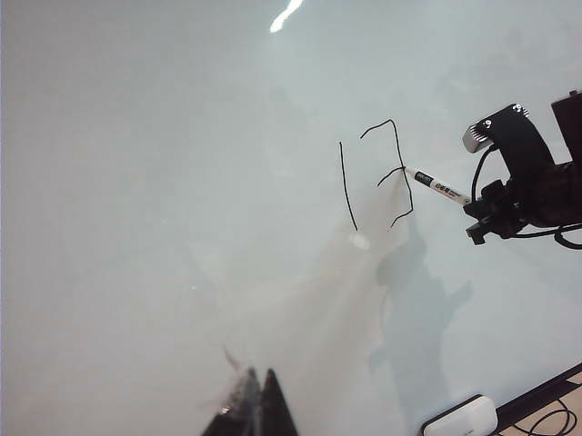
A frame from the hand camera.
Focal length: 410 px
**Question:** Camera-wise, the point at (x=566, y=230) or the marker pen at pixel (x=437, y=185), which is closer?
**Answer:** It looks like the point at (x=566, y=230) is nearer.

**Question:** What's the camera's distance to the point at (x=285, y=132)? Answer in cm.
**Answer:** It's 55.7 cm away.

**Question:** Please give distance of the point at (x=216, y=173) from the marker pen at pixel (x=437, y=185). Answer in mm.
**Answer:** It's about 302 mm.

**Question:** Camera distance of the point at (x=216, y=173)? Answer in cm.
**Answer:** It's 54.0 cm away.

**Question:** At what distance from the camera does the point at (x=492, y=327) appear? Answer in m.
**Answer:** 0.693 m or so.

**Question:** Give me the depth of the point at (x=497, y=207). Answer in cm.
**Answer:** About 44.3 cm from the camera.

